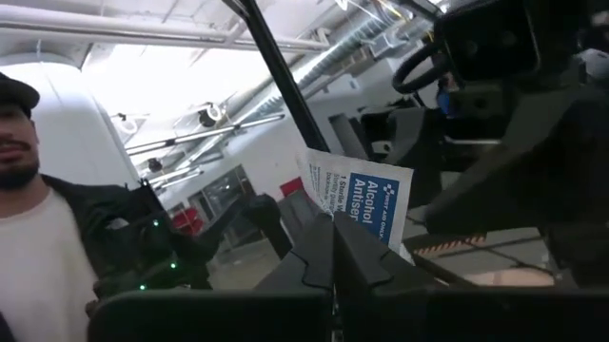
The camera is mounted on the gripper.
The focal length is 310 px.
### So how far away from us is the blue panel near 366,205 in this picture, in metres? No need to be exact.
It's about 0.12 metres away.

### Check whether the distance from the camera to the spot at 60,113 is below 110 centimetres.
No

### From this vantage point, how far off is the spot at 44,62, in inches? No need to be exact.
Looks like 109 inches.

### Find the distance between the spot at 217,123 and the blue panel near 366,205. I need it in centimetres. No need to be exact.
Approximately 542 centimetres.

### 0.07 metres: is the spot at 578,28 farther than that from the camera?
Yes

